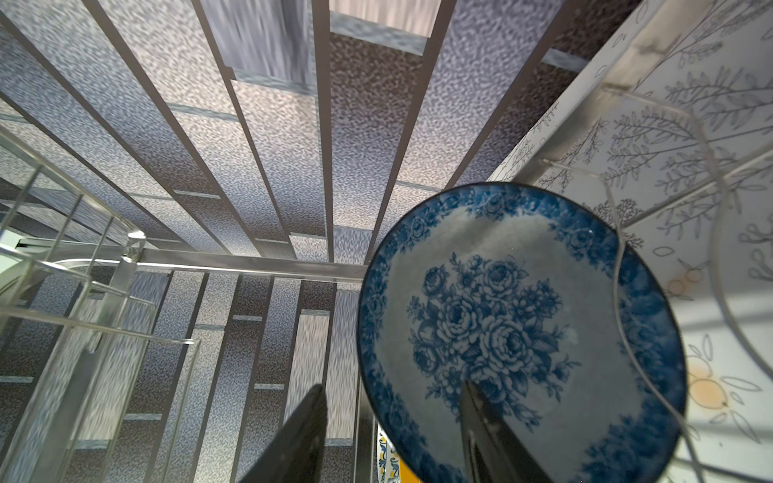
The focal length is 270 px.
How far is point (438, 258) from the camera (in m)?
0.137
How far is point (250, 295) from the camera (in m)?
0.733
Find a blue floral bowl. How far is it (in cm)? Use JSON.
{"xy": [519, 260], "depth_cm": 13.6}
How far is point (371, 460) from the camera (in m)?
0.656
